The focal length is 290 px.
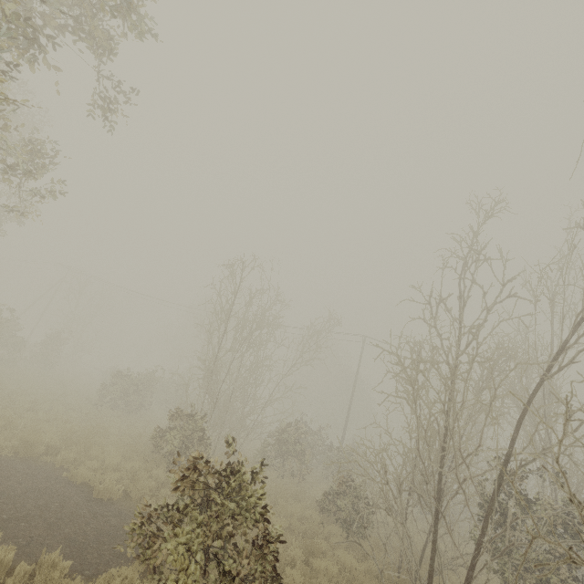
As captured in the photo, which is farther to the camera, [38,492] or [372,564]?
[372,564]

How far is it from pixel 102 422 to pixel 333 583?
1349cm

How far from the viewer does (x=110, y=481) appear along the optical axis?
8.60m

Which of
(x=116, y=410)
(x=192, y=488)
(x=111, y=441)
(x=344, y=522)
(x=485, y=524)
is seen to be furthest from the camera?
(x=116, y=410)

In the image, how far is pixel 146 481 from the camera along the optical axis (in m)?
9.73

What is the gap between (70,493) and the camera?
320 inches

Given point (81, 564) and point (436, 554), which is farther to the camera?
point (436, 554)

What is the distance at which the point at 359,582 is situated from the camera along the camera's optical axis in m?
7.57

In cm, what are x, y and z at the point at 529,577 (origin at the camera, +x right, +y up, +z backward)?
(621, -745, -763)

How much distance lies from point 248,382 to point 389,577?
1095 centimetres

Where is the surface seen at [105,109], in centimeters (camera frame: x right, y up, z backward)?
(-497, 487, -778)

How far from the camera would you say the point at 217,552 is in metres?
4.84

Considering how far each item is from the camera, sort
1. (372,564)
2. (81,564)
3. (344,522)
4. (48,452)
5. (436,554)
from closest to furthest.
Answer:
(81,564) → (436,554) → (372,564) → (48,452) → (344,522)

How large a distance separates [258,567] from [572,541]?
580 cm

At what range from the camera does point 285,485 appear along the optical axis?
47.6 ft

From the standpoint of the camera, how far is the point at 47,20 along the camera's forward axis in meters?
6.12

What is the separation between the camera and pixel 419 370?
7.20 metres

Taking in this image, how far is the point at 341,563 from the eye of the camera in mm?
8445

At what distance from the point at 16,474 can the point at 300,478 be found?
42.7 ft

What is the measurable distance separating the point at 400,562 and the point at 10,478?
1128cm

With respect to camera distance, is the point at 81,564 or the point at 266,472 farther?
the point at 266,472

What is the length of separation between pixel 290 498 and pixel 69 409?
12686mm

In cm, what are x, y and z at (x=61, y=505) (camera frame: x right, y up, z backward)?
(-586, -542, -742)
